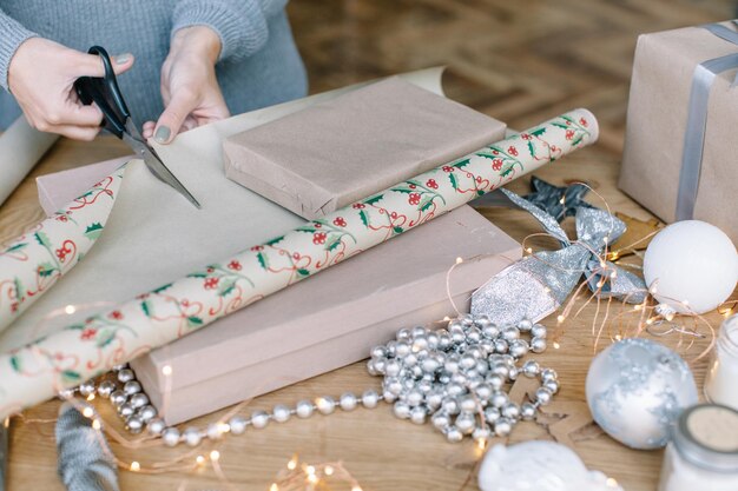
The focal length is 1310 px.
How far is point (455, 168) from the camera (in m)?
1.095
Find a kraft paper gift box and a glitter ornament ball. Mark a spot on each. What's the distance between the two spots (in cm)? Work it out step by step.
Kraft paper gift box: at (313, 307), depth ≈ 98.2 cm
Glitter ornament ball: at (639, 391), depth ≈ 90.3 cm
Difference across the image ≈ 23.4 cm
Depth difference = 98.2 - 90.3 = 7.9 cm
Straight-line distance = √(difference across the image² + depth difference²) = √(23.4² + 7.9²) = 24.7 cm
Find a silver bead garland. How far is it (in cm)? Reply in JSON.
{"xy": [410, 385], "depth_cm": 98.0}
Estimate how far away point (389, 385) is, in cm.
98.1
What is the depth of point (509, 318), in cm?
105.2
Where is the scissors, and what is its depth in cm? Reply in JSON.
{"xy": [123, 119], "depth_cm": 115.4}
